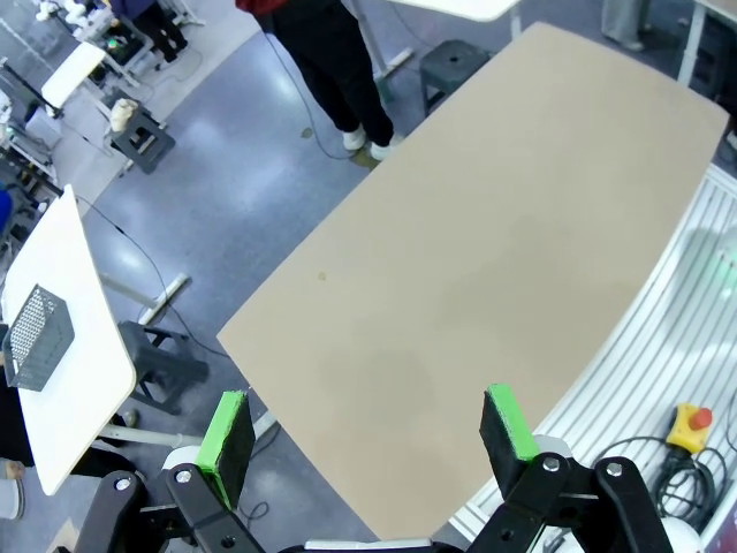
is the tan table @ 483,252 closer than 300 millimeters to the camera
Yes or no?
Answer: No.
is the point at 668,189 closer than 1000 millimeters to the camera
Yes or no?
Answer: Yes.
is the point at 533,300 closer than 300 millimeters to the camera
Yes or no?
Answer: No.
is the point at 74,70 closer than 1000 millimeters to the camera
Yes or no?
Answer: No.
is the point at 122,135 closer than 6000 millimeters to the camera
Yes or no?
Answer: Yes.
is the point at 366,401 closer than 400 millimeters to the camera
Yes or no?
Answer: No.
